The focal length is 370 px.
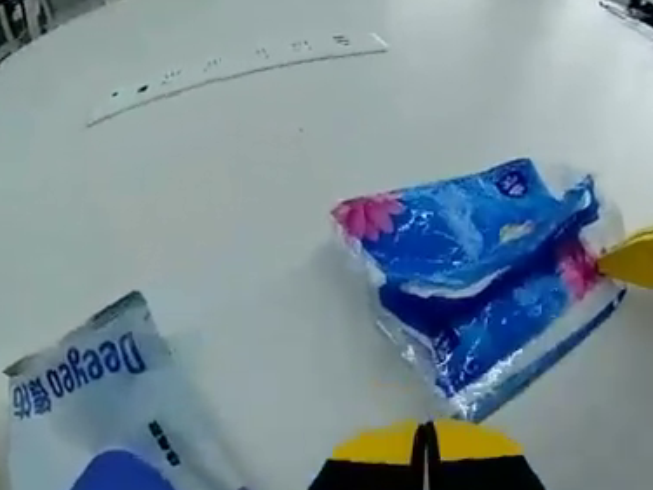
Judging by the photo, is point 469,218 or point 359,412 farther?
point 469,218

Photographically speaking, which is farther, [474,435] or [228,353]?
[228,353]

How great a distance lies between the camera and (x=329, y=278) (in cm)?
16.9

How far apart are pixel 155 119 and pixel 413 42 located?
25.6cm

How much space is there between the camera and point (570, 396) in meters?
0.125

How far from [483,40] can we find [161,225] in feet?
1.248

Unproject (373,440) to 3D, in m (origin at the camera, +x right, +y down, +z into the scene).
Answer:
(0.011, 0.055, 0.094)

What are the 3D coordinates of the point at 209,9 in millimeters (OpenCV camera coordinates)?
(-190, -326, 429)

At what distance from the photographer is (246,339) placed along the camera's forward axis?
0.153 meters

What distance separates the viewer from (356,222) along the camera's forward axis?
166mm

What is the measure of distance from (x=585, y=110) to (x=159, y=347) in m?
0.378

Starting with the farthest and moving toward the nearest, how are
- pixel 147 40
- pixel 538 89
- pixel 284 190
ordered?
pixel 147 40
pixel 538 89
pixel 284 190

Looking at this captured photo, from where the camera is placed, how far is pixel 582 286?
0.154 meters

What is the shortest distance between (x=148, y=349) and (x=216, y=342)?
32 mm

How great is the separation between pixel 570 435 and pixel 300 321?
128 millimetres

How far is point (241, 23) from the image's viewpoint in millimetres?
377

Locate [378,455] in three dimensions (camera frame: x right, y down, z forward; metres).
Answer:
(0.011, 0.056, 0.086)

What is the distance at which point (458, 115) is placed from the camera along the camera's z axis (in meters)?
0.248

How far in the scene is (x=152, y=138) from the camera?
24.3 centimetres

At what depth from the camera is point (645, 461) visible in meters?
0.098

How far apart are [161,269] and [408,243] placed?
0.124 metres

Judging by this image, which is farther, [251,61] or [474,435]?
[251,61]

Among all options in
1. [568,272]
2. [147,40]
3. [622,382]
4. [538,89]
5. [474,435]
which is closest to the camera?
[474,435]
